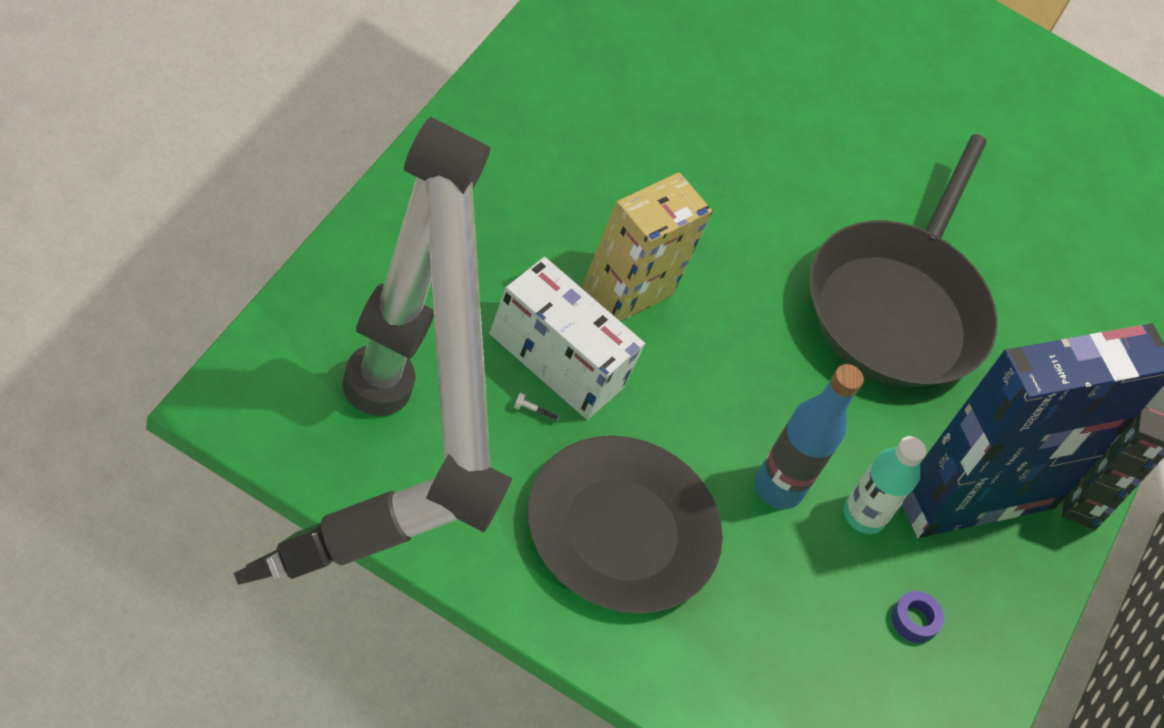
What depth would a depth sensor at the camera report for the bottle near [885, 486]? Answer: 2.15 metres.
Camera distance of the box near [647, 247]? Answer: 2.18 metres.
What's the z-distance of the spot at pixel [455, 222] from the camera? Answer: 1.86 metres.
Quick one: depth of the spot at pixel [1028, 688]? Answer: 2.17 metres.
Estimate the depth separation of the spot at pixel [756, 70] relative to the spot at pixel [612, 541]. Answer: 0.45 metres.
